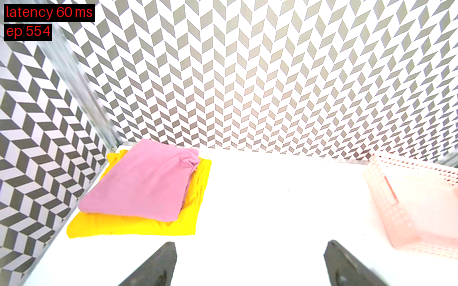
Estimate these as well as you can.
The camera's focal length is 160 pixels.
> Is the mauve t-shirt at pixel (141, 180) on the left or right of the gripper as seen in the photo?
Left
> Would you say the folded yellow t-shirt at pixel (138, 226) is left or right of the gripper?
Left
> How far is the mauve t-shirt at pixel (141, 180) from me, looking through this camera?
About 36.0 cm
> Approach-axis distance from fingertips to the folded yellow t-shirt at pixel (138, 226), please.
About 16.3 cm
